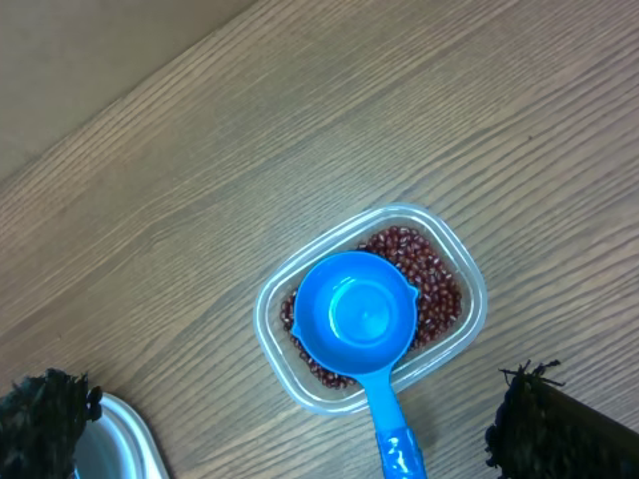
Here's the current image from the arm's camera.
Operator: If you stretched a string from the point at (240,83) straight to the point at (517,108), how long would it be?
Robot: 266 mm.
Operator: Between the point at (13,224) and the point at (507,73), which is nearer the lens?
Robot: The point at (507,73).
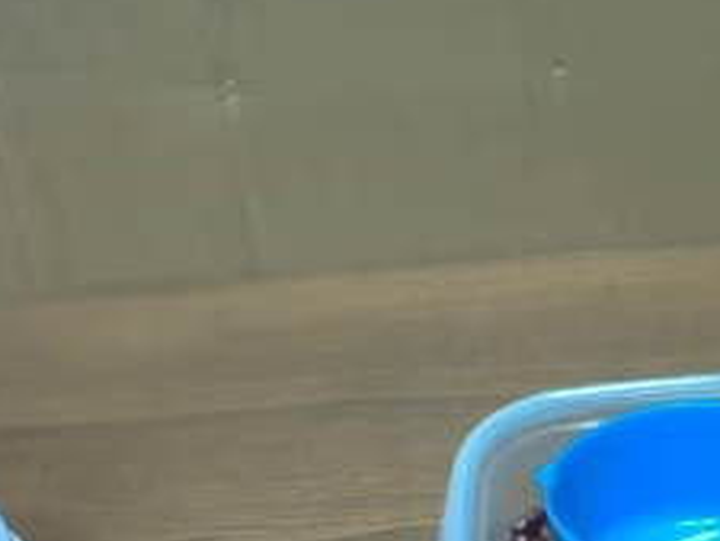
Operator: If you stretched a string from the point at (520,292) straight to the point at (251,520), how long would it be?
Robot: 228 mm.
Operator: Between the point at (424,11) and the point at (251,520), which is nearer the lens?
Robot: The point at (251,520).
